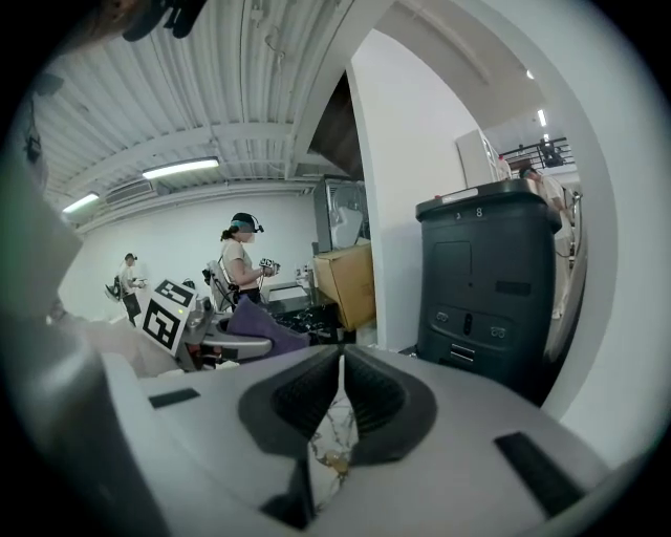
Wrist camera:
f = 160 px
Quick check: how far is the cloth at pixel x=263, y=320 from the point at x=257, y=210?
The vector from the cloth at pixel x=263, y=320 to the point at x=257, y=210 has a length of 336.5 cm.

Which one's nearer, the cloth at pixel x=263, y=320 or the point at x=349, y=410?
Checking the cloth at pixel x=263, y=320 against the point at x=349, y=410, the one with less depth is the cloth at pixel x=263, y=320.

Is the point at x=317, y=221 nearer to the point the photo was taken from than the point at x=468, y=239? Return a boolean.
False

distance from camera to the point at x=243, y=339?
Seen from the camera, the point at x=243, y=339 lies at a depth of 19.7 cm.

